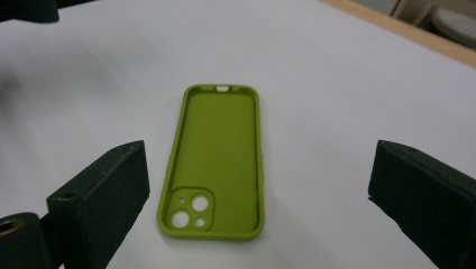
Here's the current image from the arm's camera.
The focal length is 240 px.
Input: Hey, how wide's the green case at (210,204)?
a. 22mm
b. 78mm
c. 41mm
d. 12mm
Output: b
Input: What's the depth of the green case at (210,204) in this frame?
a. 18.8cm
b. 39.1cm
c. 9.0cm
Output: a
